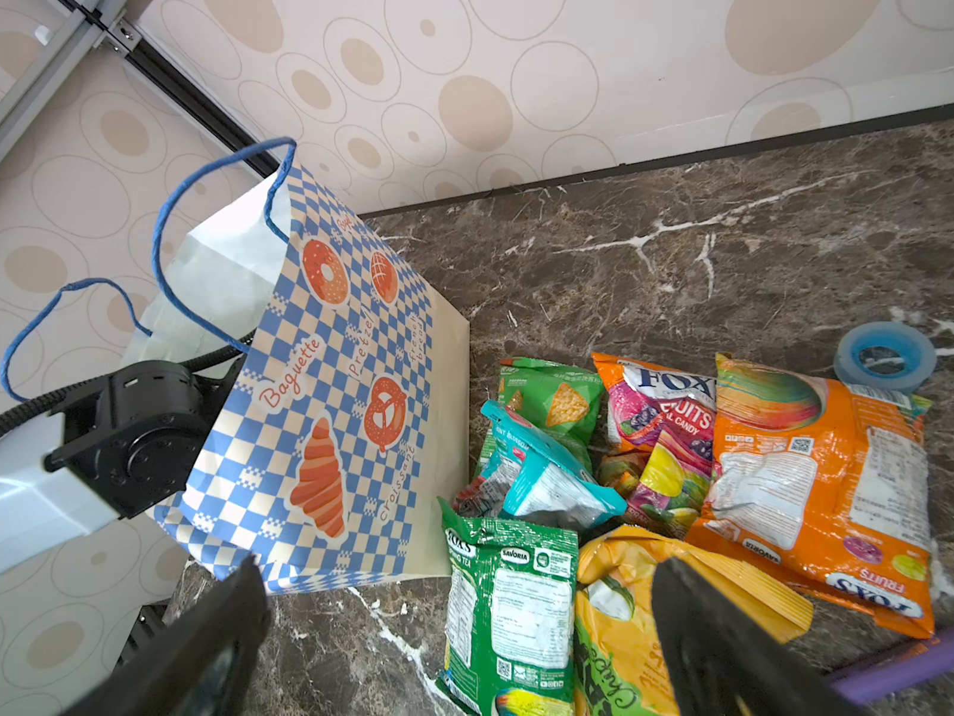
Q1. To get farther from the small blue tape roll @ column 885, row 334, which way should the gripper slide sideways in the camera's view, right or left?
A1. left

Q2. For a narrow frame that holds only half the photo, left or right, which half should go in so the orange packet @ column 814, row 508 is included?
A2. right

Q3. To push the bag @ column 333, row 453 off the farther of the photo's left and right edges, which side of it do I poke, right or left?
A3. left

